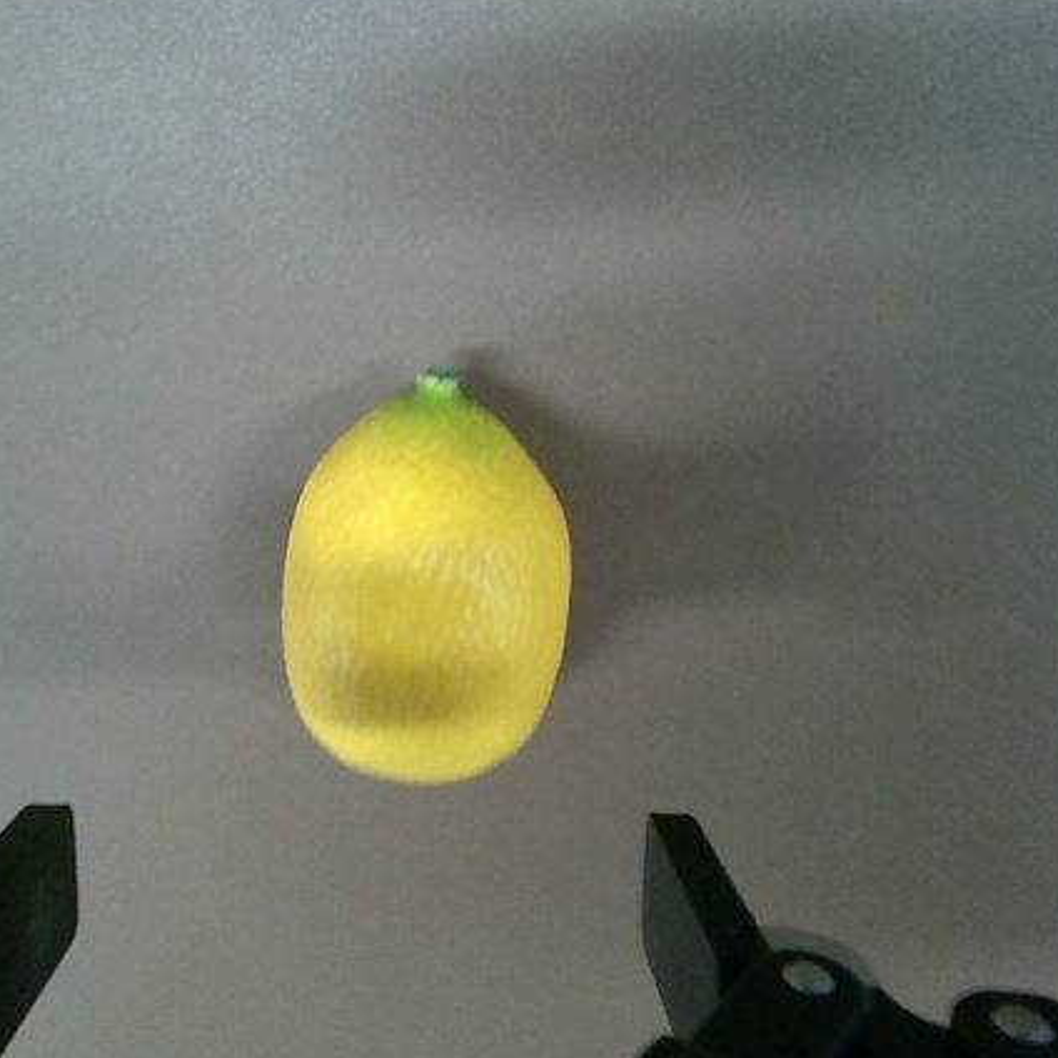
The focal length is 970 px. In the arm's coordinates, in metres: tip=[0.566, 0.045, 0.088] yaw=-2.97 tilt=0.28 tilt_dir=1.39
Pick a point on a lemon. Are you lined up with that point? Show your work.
Lemon: pixel (427, 585)
Going straight down, the gripper lands at: (389, 734)
Offset right in the image ≈ 0.008 m
Offset up in the image ≈ 0.035 m
Image right, in the arm's axes = (cos(yaw), sin(yaw)) = (cos(-2.97), sin(-2.97)) = (-0.985, -0.171)
Image up, in the arm's axes = (-sin(yaw), cos(yaw)) = (0.171, -0.985)
Move = offset right * image right + offset up * image up = 0.008 * (-0.985, -0.171) + 0.035 * (0.171, -0.985) = (-0.002, -0.036) m
Target = tip + move = (0.566, 0.045) + (-0.002, -0.036) = (0.564, 0.009) m
Length of the move = sqrt((-0.002)^2 + (-0.036)^2) = 0.036 m
Lined up (within 0.02 m)? 0.036 >= 0.02, so no
